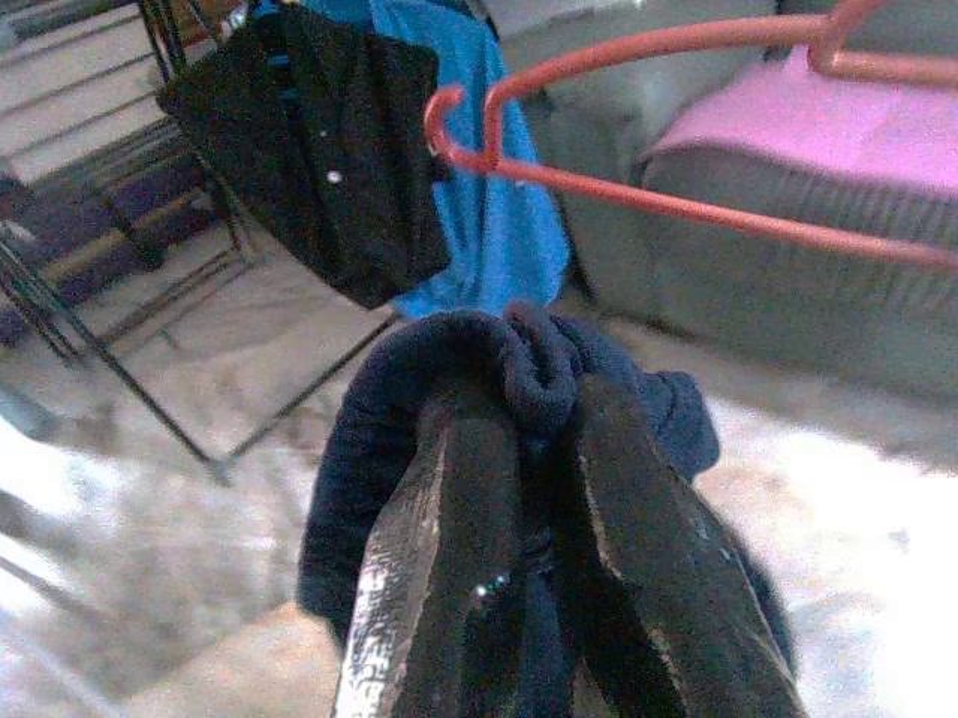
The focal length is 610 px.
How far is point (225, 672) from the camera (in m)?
0.910
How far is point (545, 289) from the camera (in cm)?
104.1
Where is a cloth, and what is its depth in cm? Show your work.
Position in the image: (334, 171)
Edge pixels: (256, 218), (436, 64)
Span in pixels = √((436 − 256)² + (218 − 64)²) = 237 px
Physical span ≈ 31.7 cm
Distance = focal length × physical span ÷ span in pixels = 610 × 31.7 ÷ 237 = 81.6 cm
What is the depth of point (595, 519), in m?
0.063
